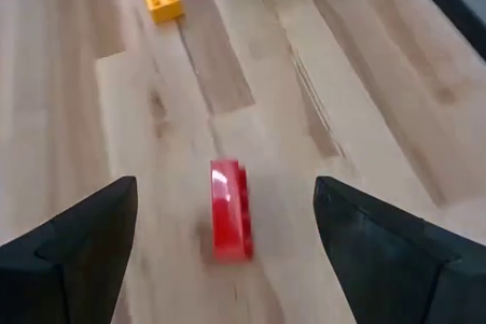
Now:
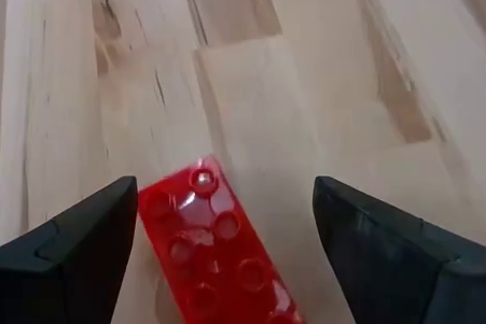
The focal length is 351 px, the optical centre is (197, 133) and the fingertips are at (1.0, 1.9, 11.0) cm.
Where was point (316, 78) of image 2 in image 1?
[274, 127]
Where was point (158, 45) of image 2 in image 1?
[188, 118]
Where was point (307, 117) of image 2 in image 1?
[271, 150]
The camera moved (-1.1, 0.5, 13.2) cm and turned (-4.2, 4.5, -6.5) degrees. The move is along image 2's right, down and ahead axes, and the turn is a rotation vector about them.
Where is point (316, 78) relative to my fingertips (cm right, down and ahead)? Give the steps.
In image 1: (274, 127)
Lens distortion: small
Without the rotation = (274, 127) rotated by (4.2, -4.5, 6.5) degrees = (247, 109)
Parallax in x = 247 − 316 = -69 px
Pixels from centre = 247 − 197 = 50 px
Depth = (focal length × move right − pixels from centre × move ahead) / parallax = (351 × (-1.1) − 50 × 13.2) / (-69) = (-386.1 − 660) / (-69) = -1046.1 / (-69) = 15.2 cm
Right of the camera = (x − centre x) × depth / focal length = (316 − 197) × 15.2 / 351 = 5.2 cm
Down from the camera = (y − centre y) × depth / focal length = (78 − 133) × 15.2 / 351 = -2.4 cm
Offset = (right, down, depth) − fingertips = (5.2, -2.4, 15.2) − (1.0, 1.9, 11.0) = (4.2, -4.3, 4.2) cm
Between the fingers? no
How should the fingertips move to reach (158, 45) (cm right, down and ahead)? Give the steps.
In image 1: (188, 118)
Lens distortion: small
Without the rotation = (188, 118) rotated by (4.2, -4.5, 6.5) degrees = (163, 89)
Parallax in y = 89 − 45 = 44 px
Pixels from centre = 89 − 133 = -44 px
Depth = (focal length × move down − pixels from centre × move ahead) / parallax = (351 × 0.5 − (-44) × 13.2) / 44 = (175.5 − (-580.8)) / 44 = 756.3 / 44 = 17.2 cm
Right of the camera = (x − centre x) × depth / focal length = (158 − 197) × 17.2 / 351 = -1.9 cm
Down from the camera = (y − centre y) × depth / focal length = (45 − 133) × 17.2 / 351 = -4.3 cm
Offset = (right, down, depth) − fingertips = (-1.9, -4.3, 17.2) − (1.0, 1.9, 11.0) = (-2.9, -6.2, 6.2) cm
Between the fingers? no
